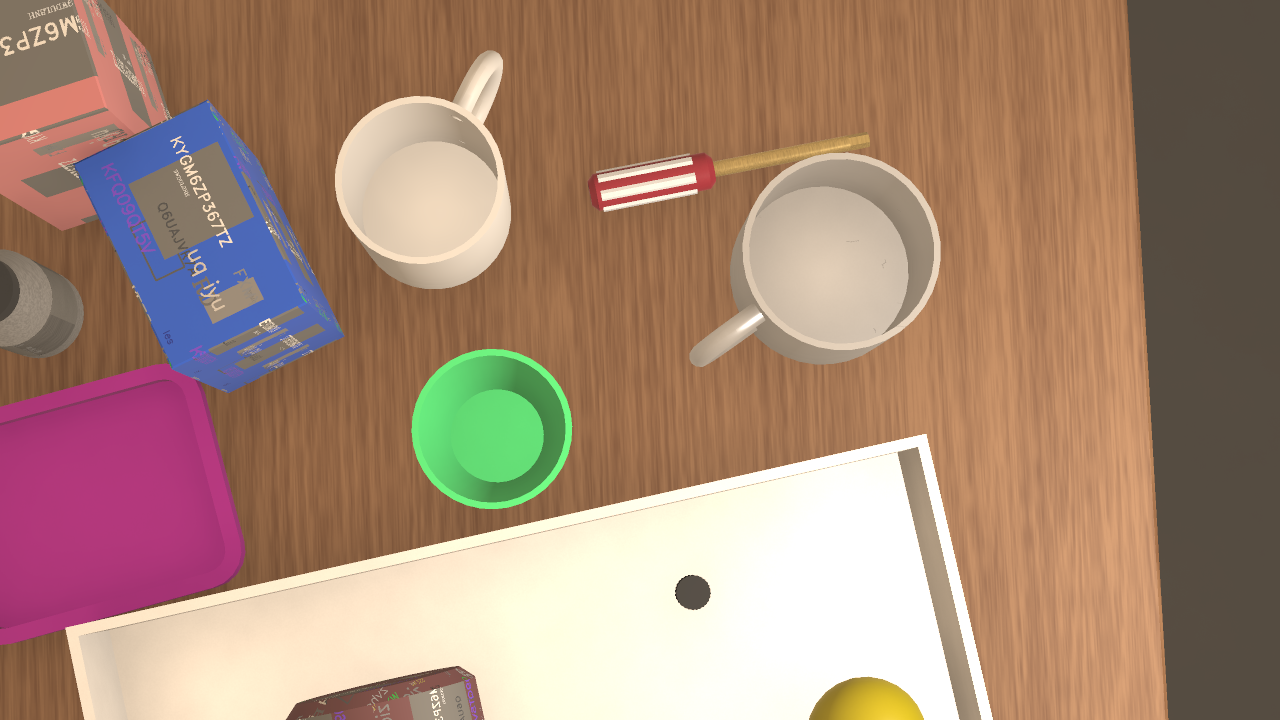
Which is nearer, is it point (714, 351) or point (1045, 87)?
point (714, 351)

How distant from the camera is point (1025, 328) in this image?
1.185 metres

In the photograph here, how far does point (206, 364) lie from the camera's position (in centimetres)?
104.2

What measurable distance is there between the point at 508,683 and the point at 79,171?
327 millimetres

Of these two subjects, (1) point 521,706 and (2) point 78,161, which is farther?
(1) point 521,706

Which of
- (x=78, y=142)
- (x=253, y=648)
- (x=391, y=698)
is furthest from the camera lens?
(x=253, y=648)

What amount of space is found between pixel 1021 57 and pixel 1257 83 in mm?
731

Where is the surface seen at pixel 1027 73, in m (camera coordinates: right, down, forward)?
(0.192, -0.142, 1.194)

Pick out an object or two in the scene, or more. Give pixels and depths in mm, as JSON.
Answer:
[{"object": "screwdriver", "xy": [696, 172], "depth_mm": 1167}]

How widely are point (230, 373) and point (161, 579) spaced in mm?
121

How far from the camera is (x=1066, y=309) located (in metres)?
1.186

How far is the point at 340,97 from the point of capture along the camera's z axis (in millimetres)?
1184

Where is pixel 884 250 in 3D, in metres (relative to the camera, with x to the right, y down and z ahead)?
(0.120, -0.054, 1.181)

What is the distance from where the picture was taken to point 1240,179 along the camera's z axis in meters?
1.857

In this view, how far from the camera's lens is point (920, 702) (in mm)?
1167

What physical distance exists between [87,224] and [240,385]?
0.110 meters

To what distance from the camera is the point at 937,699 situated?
116.7 cm

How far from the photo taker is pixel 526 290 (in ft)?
3.870
